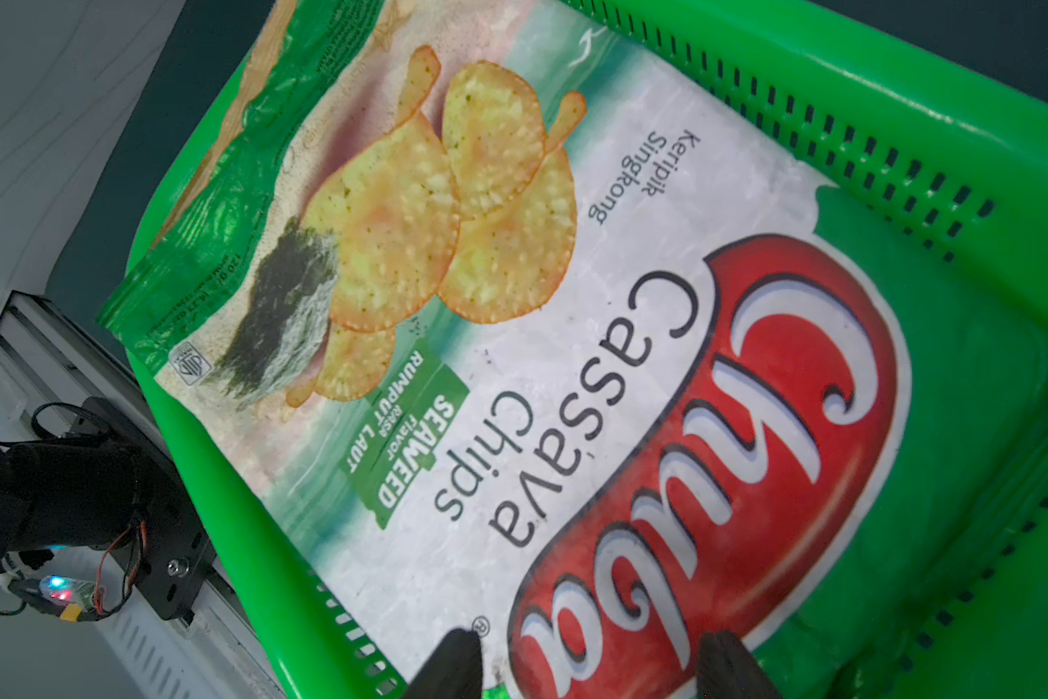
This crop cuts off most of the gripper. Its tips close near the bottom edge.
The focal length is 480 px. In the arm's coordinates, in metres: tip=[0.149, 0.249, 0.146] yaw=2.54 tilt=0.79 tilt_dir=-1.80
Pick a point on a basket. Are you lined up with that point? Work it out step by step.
Basket: pixel (1018, 194)
Where the gripper would land if it went straight down: (627, 624)
Error right in the image ≈ 0.108 m
Error up in the image ≈ 0.107 m
Image right, in the arm's axes = (cos(yaw), sin(yaw)) = (cos(2.54), sin(2.54)) = (-0.824, 0.566)
Image up, in the arm's axes = (-sin(yaw), cos(yaw)) = (-0.566, -0.824)
Move = error right · image right + error up · image up = 0.108 · (-0.824, 0.566) + 0.107 · (-0.566, -0.824) = (-0.150, -0.027) m
Goal = tip + move = (0.149, 0.249) + (-0.150, -0.027) = (-0.001, 0.222) m
Length of the move = √((-0.150)² + (-0.027)²) = 0.152 m
Lined up (within 0.02 m)? 0.152 ≥ 0.02, so no
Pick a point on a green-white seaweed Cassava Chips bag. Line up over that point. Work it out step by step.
Green-white seaweed Cassava Chips bag: pixel (604, 400)
Where the gripper would land if it went straight down: (627, 624)
Error right in the image ≈ -0.004 m
Error up in the image ≈ 0.055 m
Image right, in the arm's axes = (cos(yaw), sin(yaw)) = (cos(2.54), sin(2.54)) = (-0.824, 0.566)
Image up, in the arm's axes = (-sin(yaw), cos(yaw)) = (-0.566, -0.824)
Move = error right · image right + error up · image up = -0.004 · (-0.824, 0.566) + 0.055 · (-0.566, -0.824) = (-0.028, -0.048) m
Goal = tip + move = (0.149, 0.249) + (-0.028, -0.048) = (0.121, 0.201) m
Length of the move = √((-0.028)² + (-0.048)²) = 0.056 m
Lined up before the move (within 0.02 m)? 0.056 ≥ 0.02, so no
